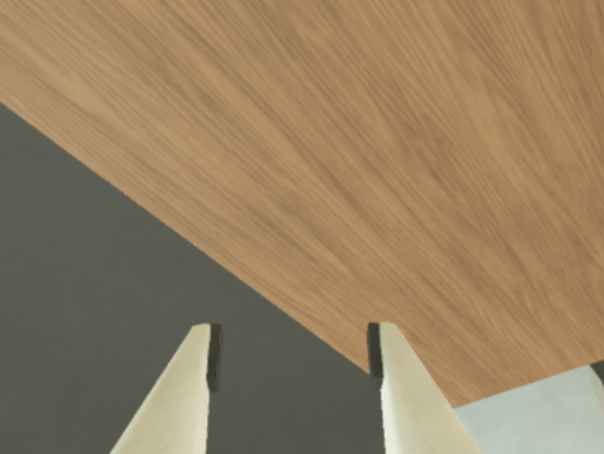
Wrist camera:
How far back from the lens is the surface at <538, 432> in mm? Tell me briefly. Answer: The depth is 2037 millimetres.
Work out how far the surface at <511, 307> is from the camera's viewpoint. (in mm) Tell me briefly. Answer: 485 millimetres, roughly.
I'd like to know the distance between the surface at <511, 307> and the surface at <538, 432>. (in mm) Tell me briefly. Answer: It comes to 1777 millimetres.
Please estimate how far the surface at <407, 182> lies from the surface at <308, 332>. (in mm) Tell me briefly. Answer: Best guess: 1590 millimetres.
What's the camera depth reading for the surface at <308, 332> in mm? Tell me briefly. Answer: That's 1933 millimetres.
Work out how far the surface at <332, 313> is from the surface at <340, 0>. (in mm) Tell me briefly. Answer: Looks like 250 millimetres.
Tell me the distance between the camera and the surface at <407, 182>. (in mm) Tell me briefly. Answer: The surface at <407, 182> sits about 383 millimetres away.
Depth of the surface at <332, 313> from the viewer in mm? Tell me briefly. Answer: Roughly 481 millimetres from the viewpoint.
